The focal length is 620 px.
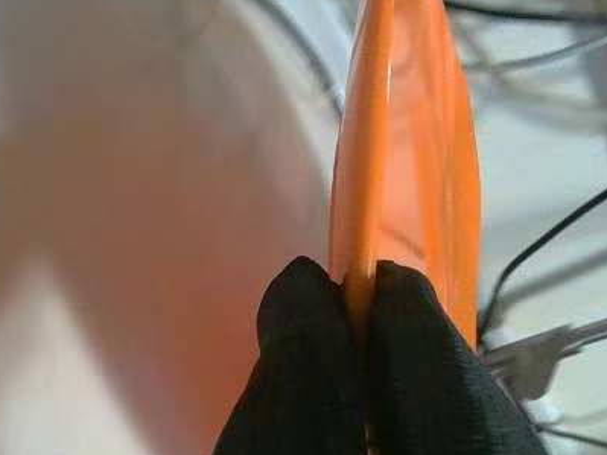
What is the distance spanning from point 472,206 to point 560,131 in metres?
0.272

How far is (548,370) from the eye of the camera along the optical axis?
50.4 centimetres

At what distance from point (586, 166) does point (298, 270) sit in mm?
483

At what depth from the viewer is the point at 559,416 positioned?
666 mm

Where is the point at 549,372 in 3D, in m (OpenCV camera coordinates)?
(0.206, 0.121, 0.504)

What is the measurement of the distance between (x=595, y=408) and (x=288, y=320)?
69.2 centimetres

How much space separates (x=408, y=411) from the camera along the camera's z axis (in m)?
0.064

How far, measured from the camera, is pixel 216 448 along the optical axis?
65mm

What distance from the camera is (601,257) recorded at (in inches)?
22.00

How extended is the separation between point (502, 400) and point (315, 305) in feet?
0.086

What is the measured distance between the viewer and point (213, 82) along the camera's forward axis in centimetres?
29.4

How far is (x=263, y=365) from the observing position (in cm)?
7.0

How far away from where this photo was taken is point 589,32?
0.443 m

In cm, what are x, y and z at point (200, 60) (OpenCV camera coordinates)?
(-4.9, -7.9, 29.1)

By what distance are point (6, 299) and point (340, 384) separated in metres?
0.085

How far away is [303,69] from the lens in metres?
0.443

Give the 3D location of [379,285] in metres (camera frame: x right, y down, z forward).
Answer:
(0.011, 0.008, 0.086)

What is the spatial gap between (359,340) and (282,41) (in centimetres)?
37.7
